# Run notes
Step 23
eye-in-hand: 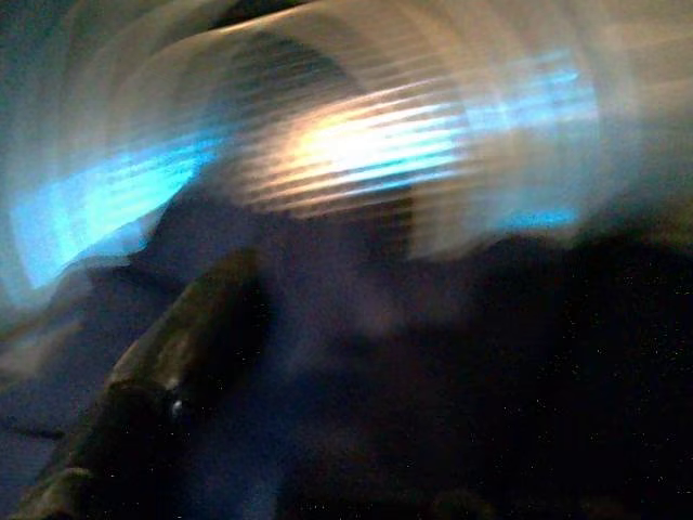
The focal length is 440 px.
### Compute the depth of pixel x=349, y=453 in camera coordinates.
0.079 m

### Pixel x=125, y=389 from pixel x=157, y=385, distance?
0.004 m

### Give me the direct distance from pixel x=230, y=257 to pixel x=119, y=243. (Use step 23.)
0.086 m

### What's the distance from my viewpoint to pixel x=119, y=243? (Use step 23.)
0.156 m

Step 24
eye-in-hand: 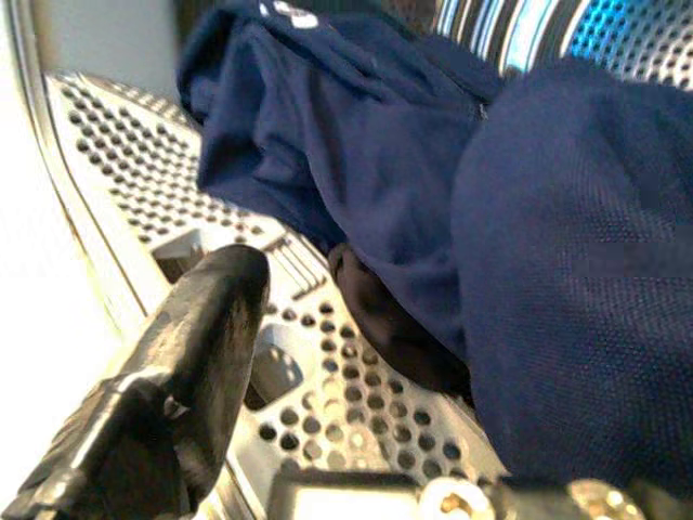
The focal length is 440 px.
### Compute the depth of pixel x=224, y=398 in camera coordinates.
0.070 m

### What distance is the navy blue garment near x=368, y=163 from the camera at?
0.152 m

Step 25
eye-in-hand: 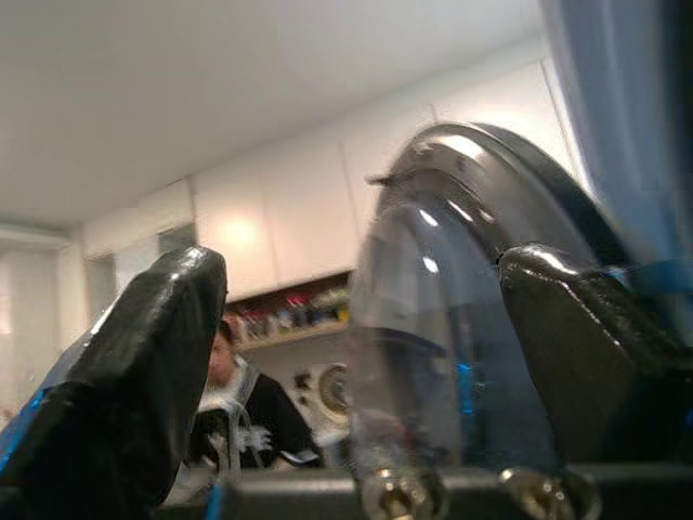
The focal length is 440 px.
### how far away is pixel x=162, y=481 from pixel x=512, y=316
0.073 m

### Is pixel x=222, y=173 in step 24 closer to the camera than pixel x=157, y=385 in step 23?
nope

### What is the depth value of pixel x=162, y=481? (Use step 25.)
0.067 m

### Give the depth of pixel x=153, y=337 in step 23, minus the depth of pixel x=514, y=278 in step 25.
-0.022 m

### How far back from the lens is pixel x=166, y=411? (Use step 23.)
0.063 m

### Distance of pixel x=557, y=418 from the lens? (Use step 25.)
0.078 m

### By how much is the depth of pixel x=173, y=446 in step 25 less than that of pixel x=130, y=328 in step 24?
0.064 m

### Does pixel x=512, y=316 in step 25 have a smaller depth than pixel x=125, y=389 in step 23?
nope

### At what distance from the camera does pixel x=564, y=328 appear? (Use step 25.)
0.074 m

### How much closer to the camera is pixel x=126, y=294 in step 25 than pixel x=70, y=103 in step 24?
0.131 m

